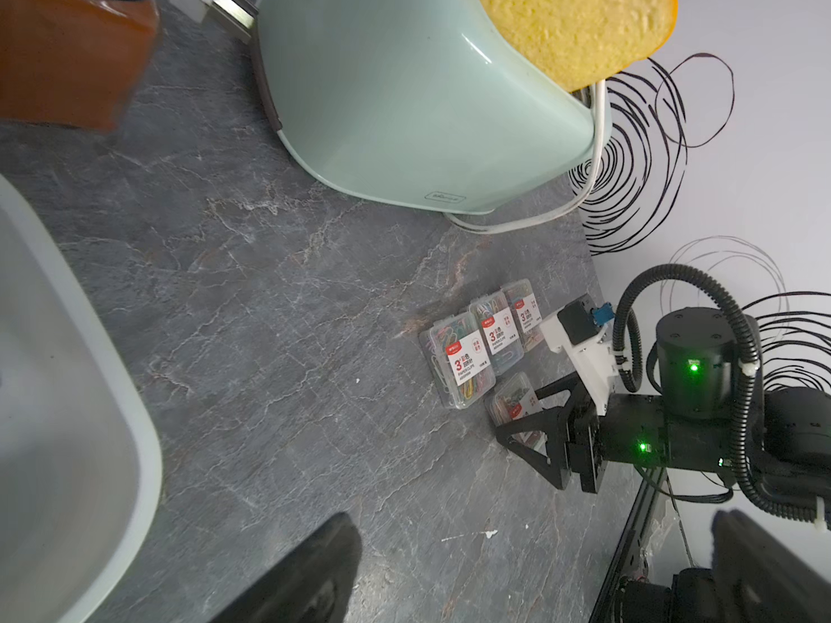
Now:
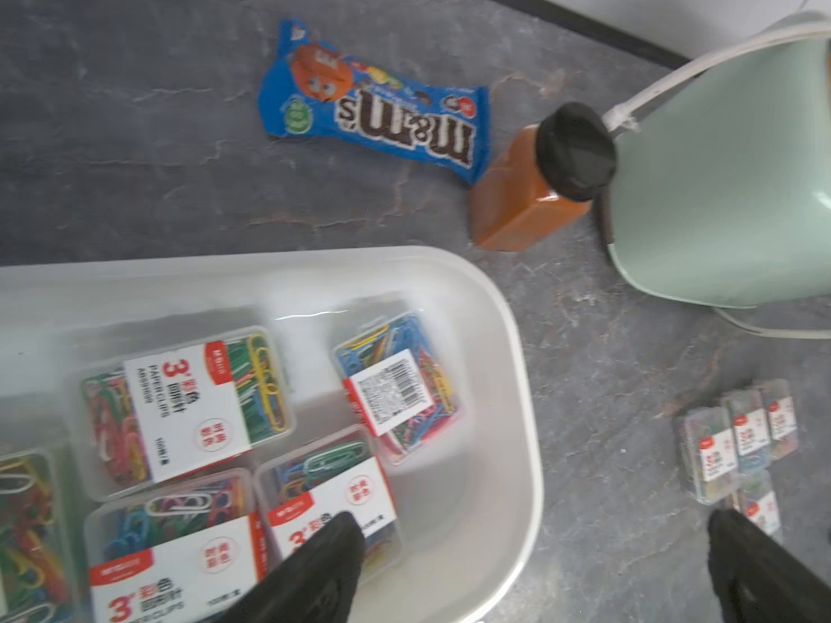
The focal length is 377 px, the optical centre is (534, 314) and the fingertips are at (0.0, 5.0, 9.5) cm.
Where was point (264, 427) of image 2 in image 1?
out of view
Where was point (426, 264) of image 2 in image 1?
out of view
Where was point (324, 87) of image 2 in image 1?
out of view
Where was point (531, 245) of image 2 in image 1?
[117, 118]
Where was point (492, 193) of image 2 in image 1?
out of view
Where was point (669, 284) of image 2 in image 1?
[375, 187]
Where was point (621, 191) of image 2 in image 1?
[275, 58]
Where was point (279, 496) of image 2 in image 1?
out of view
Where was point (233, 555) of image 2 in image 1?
out of view
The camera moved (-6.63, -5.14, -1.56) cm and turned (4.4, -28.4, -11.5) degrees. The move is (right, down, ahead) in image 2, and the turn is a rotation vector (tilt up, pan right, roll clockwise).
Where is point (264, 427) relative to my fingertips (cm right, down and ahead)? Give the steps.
In image 1: out of view, so can't triangulate
Depth ~ 17.0 cm
Right of the camera ~ -12.2 cm
Down from the camera ~ 4.8 cm
Offset = (right, down, depth) - fingertips = (-12.2, 4.8, 17.0) - (0.0, 5.0, 9.5) = (-12.2, -0.2, 7.5) cm
Between the fingers? no
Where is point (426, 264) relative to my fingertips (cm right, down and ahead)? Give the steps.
In image 1: out of view, so can't triangulate
Depth ~ 18.0 cm
Right of the camera ~ -5.2 cm
Down from the camera ~ -2.2 cm
Offset = (right, down, depth) - fingertips = (-5.2, -2.2, 18.0) - (0.0, 5.0, 9.5) = (-5.2, -7.2, 8.5) cm
Between the fingers? no
